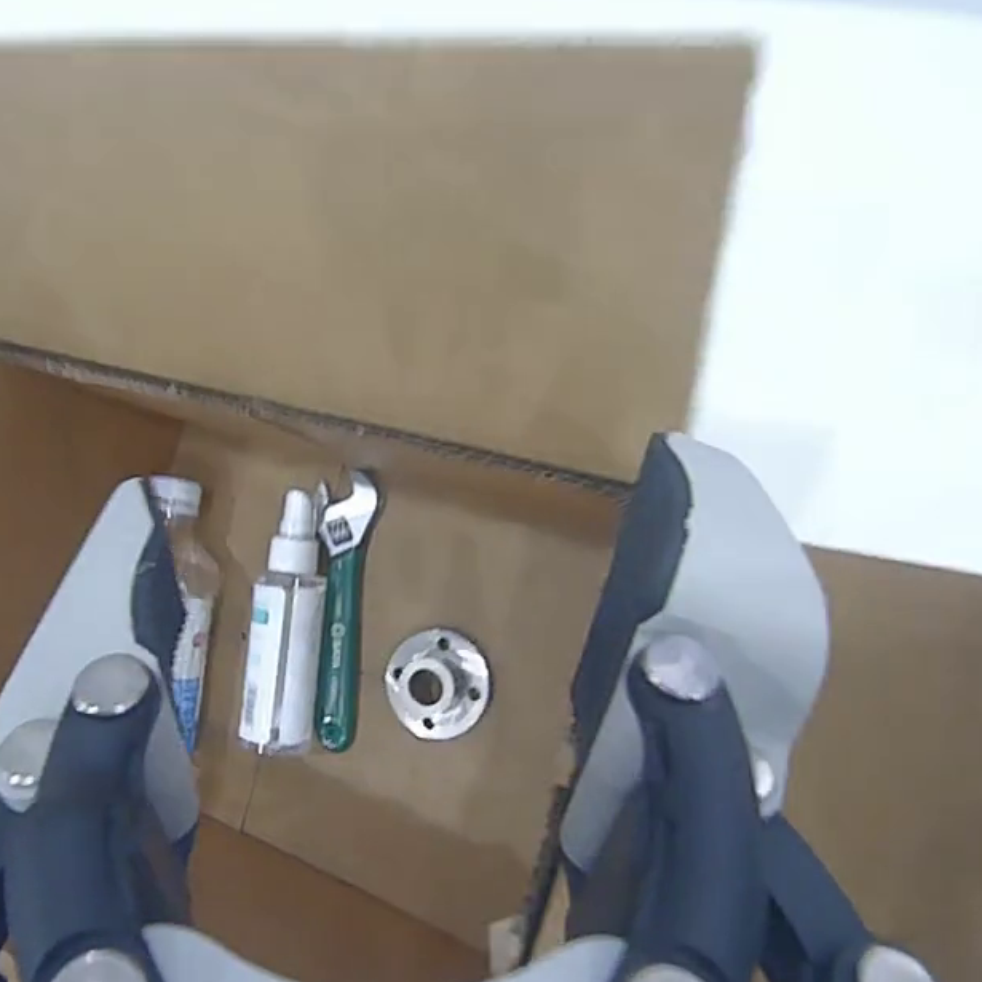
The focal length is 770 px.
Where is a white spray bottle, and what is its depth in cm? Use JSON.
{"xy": [280, 637], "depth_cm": 40.7}
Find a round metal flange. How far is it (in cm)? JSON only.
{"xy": [438, 681], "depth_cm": 41.0}
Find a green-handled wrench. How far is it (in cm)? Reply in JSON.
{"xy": [340, 620], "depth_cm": 42.6}
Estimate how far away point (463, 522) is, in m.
0.422
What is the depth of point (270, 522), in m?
0.456
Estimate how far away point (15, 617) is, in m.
0.394
